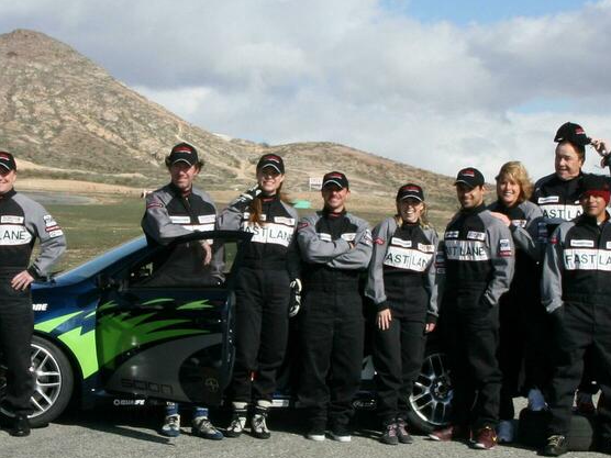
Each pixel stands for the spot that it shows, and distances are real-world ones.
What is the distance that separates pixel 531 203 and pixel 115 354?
3.09 m

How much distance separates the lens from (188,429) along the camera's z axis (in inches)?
332

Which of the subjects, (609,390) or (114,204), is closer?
(609,390)

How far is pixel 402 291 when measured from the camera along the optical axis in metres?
8.44

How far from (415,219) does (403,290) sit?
1.60 ft

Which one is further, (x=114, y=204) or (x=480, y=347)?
(x=114, y=204)

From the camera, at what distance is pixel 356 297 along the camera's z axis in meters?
8.34

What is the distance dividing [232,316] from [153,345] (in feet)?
1.97

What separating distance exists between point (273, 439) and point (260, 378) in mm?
412

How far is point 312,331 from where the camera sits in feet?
27.2

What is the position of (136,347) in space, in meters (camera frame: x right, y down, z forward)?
(-1.12, 0.79, 8.45)

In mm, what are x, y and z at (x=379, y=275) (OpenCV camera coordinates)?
(483, 304, 8399)

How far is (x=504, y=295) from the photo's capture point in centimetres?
876

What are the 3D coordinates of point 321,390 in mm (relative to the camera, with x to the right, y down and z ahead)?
(101, 1053, 8320)

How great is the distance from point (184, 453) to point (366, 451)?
3.80 feet

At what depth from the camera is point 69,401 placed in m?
8.43

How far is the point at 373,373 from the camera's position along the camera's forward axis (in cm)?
867

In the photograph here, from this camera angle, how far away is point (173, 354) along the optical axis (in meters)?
8.42

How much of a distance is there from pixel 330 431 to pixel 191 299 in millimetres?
1268

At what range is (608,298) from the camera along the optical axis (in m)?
8.20
